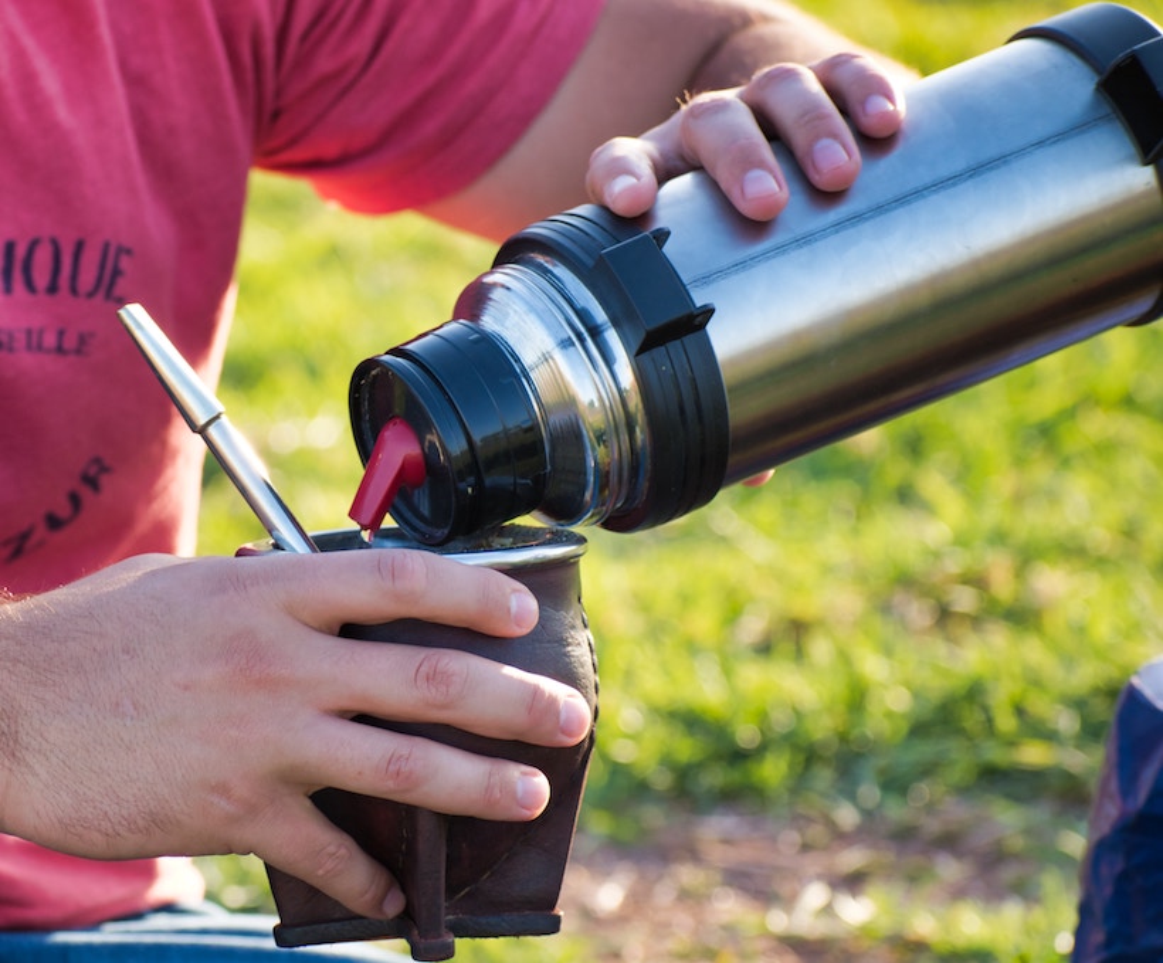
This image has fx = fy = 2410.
[request] From where this photo was taken, how far away is the black screw cap thread seen at (455, 429), in inches?
[reply] 27.1 inches
[request] More than 64 inches between the camera and the metal bombilla straw seen at (214, 431)?
[reply] nope
[request] Which sits in front relative to the camera, the spot at pixel (918, 295) or the spot at pixel (437, 603)?
[reply] the spot at pixel (437, 603)
[request] Please tell me the depth of the red pour spout seen at (387, 474) as seen from the camera. In inches, please.
[reply] 27.8 inches
[request] From this vantage point, how far off is the spot at pixel (1030, 254), in inches?
[reply] 30.8 inches
